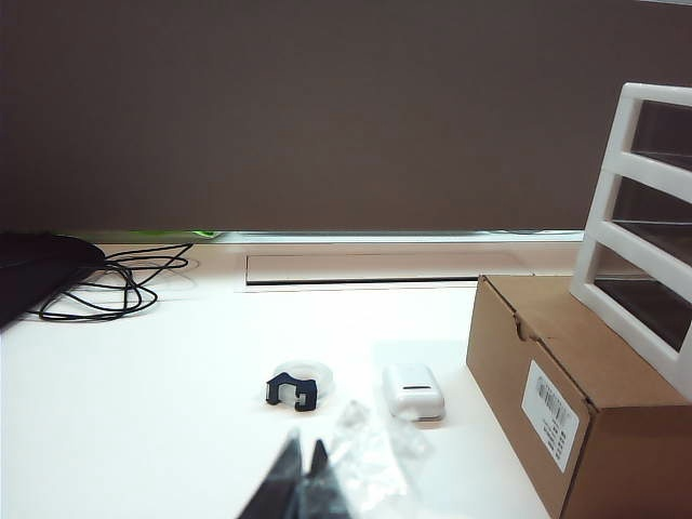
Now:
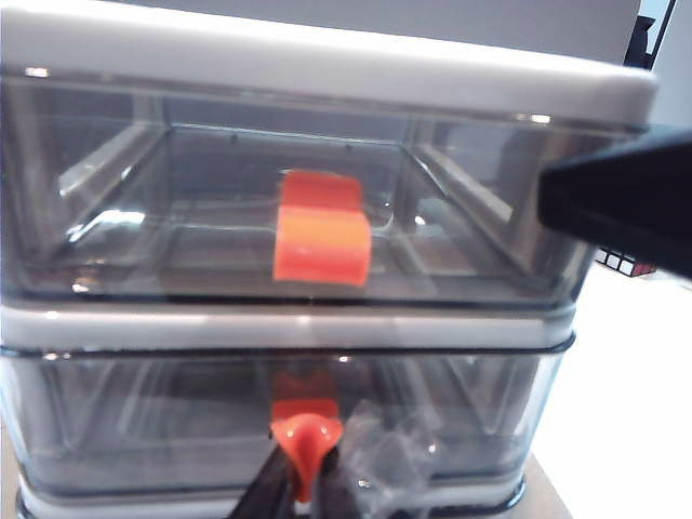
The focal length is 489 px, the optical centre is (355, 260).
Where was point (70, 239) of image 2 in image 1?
out of view
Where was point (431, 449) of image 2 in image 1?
out of view
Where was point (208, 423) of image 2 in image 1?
out of view
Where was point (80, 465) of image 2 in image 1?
out of view
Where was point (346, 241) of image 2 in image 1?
out of view
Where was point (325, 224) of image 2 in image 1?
out of view
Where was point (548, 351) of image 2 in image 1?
out of view
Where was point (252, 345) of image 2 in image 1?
out of view
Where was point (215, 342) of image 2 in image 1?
out of view
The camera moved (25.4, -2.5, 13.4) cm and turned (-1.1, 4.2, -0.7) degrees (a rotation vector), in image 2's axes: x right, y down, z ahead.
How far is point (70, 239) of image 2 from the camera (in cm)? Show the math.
In image 1: out of view, so can't triangulate
Depth ≈ 10.2 cm
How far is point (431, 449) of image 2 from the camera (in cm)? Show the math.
In image 1: out of view, so can't triangulate
Depth ≈ 13.5 cm
